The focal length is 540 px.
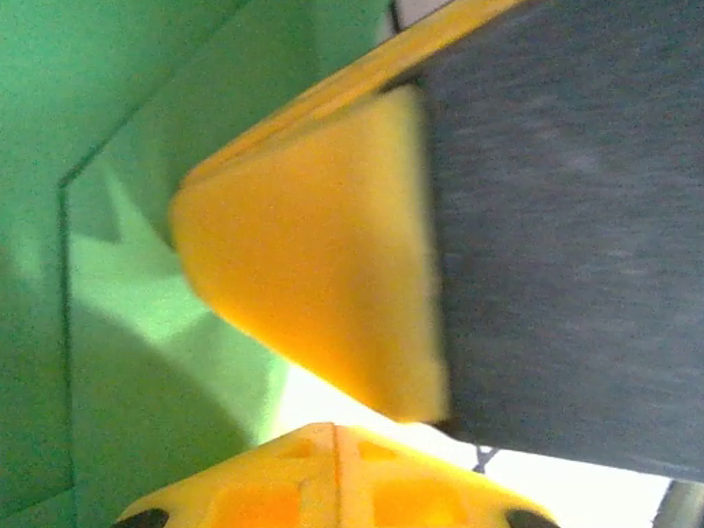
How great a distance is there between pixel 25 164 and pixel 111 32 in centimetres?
2.2

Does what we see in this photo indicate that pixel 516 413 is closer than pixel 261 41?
Yes

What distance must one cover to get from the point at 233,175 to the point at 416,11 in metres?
0.079

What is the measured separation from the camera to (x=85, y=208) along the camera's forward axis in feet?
0.234

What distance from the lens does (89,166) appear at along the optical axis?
72 millimetres

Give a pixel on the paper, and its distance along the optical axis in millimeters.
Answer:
(52, 130), 69 millimeters

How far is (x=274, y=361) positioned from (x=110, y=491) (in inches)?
1.27

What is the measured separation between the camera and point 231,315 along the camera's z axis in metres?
0.069

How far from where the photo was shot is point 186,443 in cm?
8.3

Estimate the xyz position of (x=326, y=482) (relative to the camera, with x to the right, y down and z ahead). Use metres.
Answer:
(-0.003, 0.029, 0.071)

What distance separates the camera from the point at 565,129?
45mm

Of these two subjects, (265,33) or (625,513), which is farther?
(625,513)

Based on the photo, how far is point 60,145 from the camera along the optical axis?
0.227ft

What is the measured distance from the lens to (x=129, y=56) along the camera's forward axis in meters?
0.075

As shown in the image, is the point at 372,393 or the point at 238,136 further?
the point at 238,136

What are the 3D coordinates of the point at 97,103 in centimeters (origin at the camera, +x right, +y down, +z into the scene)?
(-3.5, -2.2, 7.3)

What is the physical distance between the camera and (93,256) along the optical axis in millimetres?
72

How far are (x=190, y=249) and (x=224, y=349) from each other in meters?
0.023
